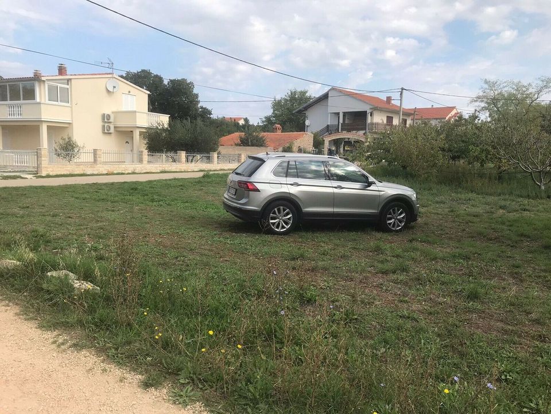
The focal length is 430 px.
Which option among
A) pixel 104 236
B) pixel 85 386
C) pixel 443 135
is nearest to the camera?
pixel 85 386

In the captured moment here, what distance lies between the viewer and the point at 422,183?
18.4m

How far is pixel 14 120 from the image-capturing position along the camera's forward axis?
2917 centimetres

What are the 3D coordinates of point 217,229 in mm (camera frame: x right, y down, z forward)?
(-1166, 458, 8648)

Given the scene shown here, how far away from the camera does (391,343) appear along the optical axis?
3.71 metres

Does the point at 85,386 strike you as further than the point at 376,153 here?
No

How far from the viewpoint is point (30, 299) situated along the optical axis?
4539mm

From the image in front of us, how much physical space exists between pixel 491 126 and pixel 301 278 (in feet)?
51.0

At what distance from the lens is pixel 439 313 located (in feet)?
14.5

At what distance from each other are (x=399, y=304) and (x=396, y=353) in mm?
1201

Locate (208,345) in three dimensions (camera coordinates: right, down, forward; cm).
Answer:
(-55, 112, 346)

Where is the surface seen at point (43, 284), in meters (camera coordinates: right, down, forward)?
(-2.51, 0.84, 4.63)

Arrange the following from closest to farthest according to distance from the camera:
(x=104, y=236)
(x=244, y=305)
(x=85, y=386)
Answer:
(x=85, y=386)
(x=244, y=305)
(x=104, y=236)

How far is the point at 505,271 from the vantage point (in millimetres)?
6098

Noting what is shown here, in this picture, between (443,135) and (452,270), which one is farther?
(443,135)

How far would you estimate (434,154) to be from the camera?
18656mm

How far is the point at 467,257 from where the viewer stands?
678cm

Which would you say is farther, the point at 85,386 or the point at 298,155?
the point at 298,155

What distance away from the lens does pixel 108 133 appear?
3416cm

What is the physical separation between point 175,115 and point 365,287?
4555cm

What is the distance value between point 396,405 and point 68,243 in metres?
5.83

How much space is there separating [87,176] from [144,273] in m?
19.1

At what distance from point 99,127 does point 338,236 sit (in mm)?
29940
